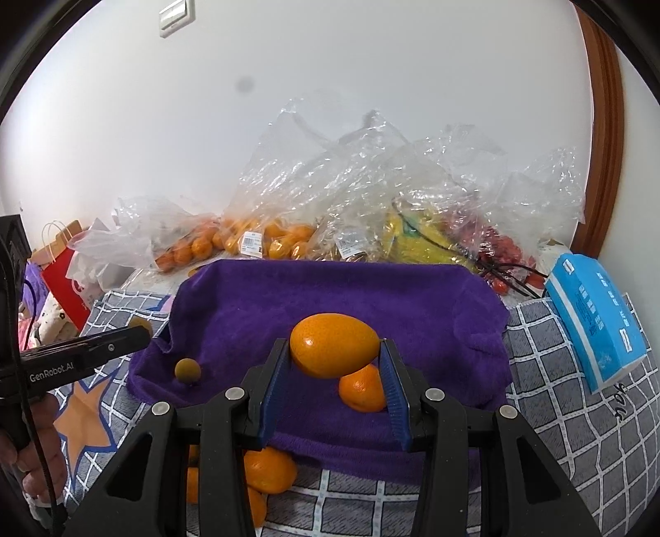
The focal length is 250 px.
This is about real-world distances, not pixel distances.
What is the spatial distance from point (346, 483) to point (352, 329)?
0.133 metres

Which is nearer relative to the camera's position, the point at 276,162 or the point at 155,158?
the point at 276,162

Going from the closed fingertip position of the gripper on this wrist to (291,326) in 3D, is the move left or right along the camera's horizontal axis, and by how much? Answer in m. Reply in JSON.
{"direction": "left", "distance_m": 0.048}

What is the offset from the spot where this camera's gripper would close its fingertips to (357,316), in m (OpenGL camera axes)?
(0.024, 0.000, -0.139)

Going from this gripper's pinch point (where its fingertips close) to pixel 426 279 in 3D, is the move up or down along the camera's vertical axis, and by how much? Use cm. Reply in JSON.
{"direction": "up", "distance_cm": 3.8}

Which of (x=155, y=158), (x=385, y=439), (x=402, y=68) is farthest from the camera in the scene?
(x=155, y=158)

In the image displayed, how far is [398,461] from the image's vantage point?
0.128 metres

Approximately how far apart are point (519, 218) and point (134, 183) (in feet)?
2.573

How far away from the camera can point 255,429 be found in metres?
0.064

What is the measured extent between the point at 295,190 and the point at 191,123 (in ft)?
0.873

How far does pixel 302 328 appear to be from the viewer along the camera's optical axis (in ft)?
0.372

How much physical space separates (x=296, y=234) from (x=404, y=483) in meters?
0.336

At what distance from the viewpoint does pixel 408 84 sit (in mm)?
284

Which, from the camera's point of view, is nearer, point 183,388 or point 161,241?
point 183,388

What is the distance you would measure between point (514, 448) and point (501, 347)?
124 mm

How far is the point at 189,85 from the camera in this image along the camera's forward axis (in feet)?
1.000

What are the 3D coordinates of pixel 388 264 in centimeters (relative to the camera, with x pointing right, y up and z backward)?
(6.2, 1.9, -28.4)

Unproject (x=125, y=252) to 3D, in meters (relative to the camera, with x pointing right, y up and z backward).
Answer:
(-0.309, 0.043, -0.280)

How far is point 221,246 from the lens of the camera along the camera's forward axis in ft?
1.421

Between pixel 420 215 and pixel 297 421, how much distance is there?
0.882 ft

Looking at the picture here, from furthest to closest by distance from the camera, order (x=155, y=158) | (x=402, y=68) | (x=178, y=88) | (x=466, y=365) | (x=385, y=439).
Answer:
(x=155, y=158), (x=178, y=88), (x=402, y=68), (x=466, y=365), (x=385, y=439)

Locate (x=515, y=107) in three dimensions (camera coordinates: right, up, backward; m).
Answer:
(0.293, 0.281, -0.258)

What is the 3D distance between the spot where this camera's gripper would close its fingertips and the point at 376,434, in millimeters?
96

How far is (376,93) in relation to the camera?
303 millimetres

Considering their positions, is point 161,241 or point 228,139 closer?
point 161,241

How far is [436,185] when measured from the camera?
0.882 feet

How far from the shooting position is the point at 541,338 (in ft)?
0.654
